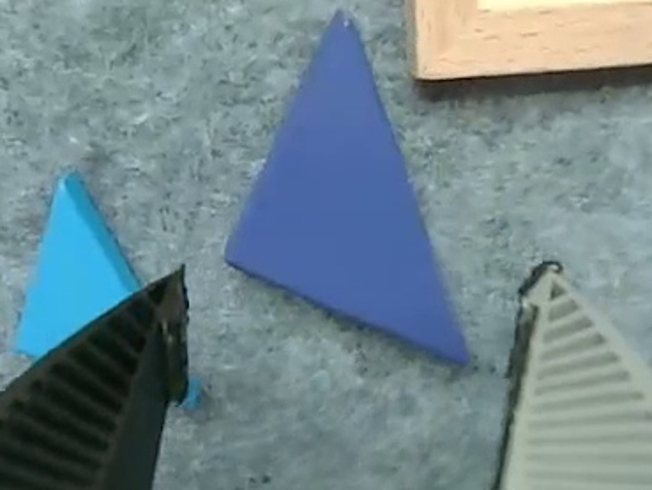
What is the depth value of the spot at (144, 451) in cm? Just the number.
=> 10.6
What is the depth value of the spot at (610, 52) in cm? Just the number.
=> 12.8
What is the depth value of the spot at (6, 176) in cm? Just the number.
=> 13.6
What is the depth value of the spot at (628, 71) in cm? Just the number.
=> 13.9
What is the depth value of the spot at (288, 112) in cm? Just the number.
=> 13.6
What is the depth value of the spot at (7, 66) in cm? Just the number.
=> 12.9
